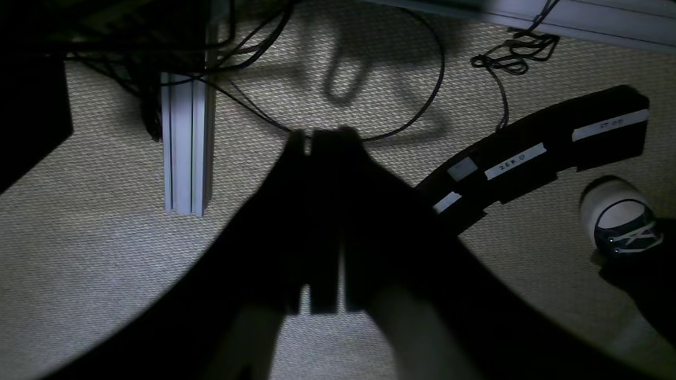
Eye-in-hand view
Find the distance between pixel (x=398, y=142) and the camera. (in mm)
Looks like 659 mm.
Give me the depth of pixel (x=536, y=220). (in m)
Depth: 0.700 m.
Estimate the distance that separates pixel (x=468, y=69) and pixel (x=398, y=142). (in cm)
Estimated: 14.4 cm.
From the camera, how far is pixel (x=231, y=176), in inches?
Roughly 26.9 in.
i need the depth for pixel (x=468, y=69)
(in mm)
Maybe 600 mm.
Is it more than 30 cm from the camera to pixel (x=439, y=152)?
Yes
